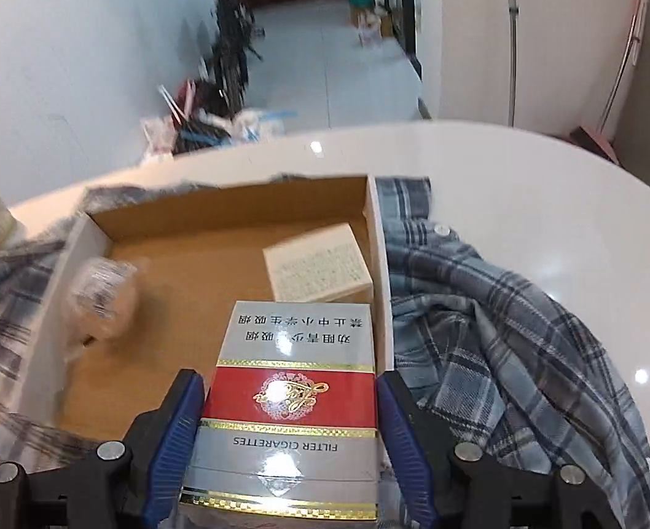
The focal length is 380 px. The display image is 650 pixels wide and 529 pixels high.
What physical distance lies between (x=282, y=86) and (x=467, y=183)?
1.985 meters

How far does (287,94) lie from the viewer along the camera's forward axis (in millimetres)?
1949

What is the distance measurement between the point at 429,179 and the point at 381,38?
8.390ft

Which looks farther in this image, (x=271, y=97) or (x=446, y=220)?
(x=271, y=97)

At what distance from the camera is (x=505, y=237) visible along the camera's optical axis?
0.913 ft

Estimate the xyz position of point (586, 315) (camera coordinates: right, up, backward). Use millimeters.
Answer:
(196, -35, -230)

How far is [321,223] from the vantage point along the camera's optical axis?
10.96 inches

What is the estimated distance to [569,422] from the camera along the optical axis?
163 millimetres

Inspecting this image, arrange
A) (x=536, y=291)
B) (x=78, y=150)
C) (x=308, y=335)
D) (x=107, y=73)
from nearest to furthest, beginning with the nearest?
(x=308, y=335)
(x=536, y=291)
(x=78, y=150)
(x=107, y=73)

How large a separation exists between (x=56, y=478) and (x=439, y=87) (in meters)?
1.554

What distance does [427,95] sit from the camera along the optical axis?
1510mm

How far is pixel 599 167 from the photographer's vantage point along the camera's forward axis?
322 mm

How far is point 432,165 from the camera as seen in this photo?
13.22 inches

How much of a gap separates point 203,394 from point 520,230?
10.71 inches

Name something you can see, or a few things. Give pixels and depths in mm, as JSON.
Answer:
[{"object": "white round table", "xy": [593, 213], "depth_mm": 284}, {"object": "cream pack", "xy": [317, 263], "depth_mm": 200}, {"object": "plaid shirt", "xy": [501, 313], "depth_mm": 202}]

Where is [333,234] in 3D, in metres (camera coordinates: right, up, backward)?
(0.005, 0.016, -0.209)

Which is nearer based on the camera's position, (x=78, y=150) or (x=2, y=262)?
(x=2, y=262)

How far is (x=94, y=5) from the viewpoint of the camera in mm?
1003
